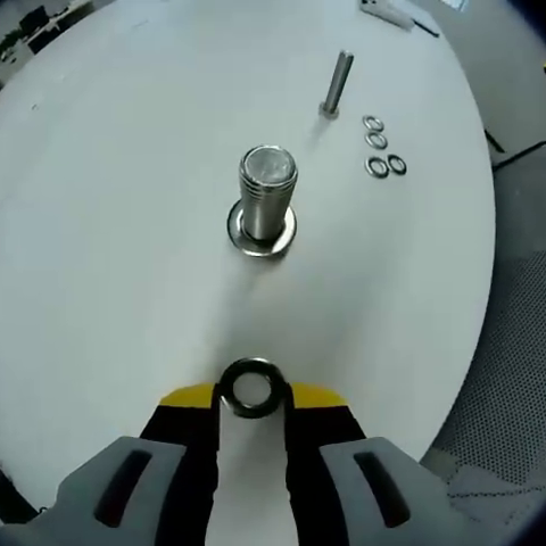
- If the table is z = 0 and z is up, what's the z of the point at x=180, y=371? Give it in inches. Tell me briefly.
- Measured up from the table, the point at x=180, y=371 is at 0.0 inches.
